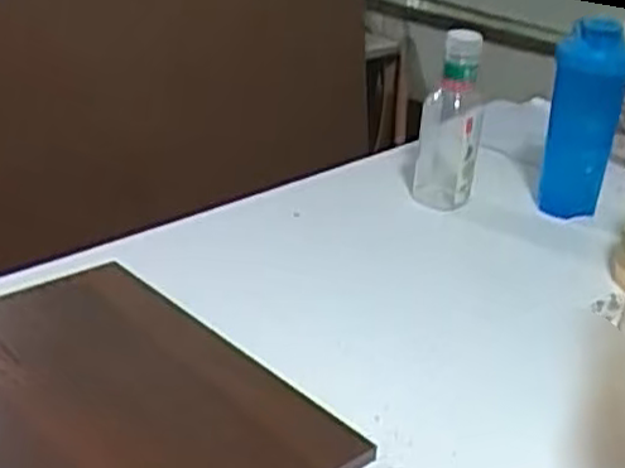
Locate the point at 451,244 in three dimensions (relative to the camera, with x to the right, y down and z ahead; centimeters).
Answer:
(17.7, 1.3, 109.6)

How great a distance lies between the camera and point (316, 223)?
1066mm

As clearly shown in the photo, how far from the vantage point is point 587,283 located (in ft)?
3.661

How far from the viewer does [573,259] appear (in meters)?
1.080

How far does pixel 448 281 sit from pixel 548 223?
6.89 inches

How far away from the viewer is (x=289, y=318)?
125.7cm

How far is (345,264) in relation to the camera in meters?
1.149

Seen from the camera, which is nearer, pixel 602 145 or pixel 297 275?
pixel 602 145

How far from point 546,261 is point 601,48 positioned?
0.313 metres

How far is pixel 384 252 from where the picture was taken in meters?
1.123

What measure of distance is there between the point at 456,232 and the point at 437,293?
13.2cm

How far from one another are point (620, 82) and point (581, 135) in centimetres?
7.0

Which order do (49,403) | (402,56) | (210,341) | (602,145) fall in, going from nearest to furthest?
(49,403), (210,341), (602,145), (402,56)

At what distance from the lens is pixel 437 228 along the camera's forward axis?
3.520 ft

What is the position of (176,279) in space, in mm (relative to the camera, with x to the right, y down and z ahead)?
(-190, 64, 1220)

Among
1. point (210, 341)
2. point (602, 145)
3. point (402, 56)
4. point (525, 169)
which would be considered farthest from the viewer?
point (402, 56)

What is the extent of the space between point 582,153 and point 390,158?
23.1 centimetres

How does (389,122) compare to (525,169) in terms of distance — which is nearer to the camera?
(525,169)

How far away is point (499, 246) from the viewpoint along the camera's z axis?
1100 mm

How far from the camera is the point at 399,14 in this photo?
1.553 m

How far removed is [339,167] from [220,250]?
0.202 metres

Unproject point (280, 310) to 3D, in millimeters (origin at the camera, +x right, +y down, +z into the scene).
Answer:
(-45, 110, 1238)

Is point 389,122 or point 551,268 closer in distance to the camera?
point 551,268
